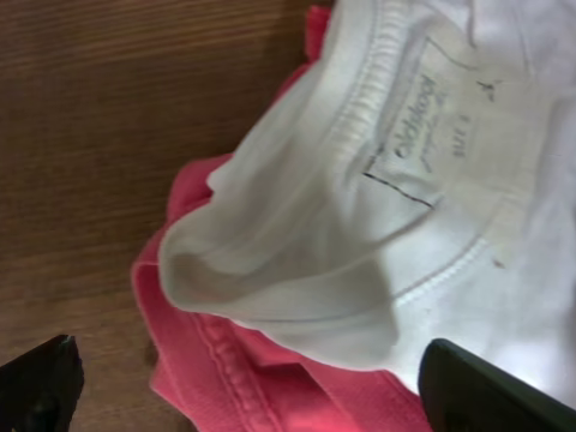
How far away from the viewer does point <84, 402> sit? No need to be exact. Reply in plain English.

Measured from the camera, point <84, 402> is 14 centimetres away.

